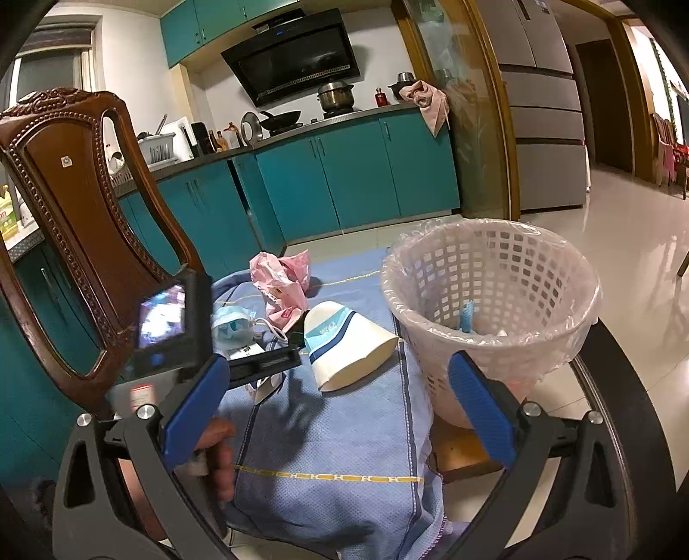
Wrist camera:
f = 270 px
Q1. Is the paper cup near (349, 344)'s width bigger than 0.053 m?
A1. Yep

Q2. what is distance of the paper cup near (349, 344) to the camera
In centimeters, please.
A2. 26.0 cm

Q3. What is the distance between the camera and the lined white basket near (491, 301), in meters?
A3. 0.431 m

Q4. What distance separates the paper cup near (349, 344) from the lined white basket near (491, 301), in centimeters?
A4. 31.9 cm

